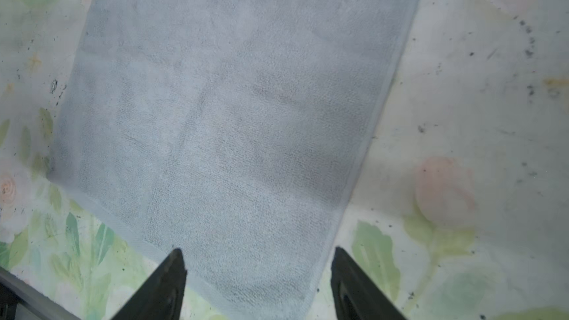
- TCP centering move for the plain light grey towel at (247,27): 0.01 metres left, 0.08 metres up
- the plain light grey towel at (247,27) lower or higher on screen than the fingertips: higher
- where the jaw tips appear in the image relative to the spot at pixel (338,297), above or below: above
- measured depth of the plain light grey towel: 0.20 metres
